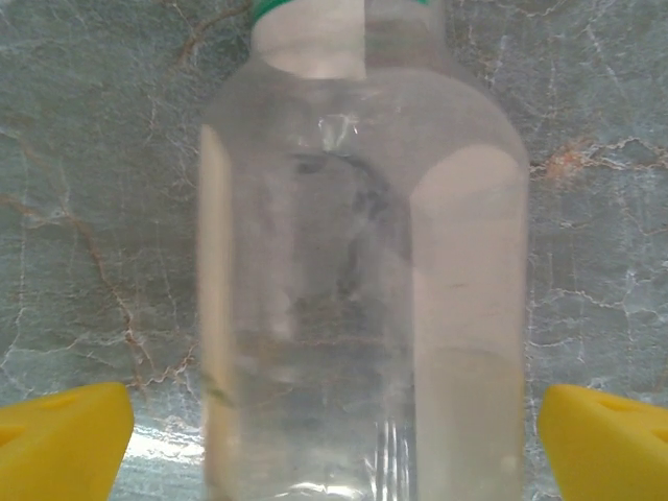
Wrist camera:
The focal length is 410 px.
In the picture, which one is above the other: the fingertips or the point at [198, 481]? the fingertips
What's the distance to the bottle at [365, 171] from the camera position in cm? 12.0
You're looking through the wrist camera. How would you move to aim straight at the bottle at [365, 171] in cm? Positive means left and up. -0.9, 4.1
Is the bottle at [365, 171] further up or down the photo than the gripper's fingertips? up
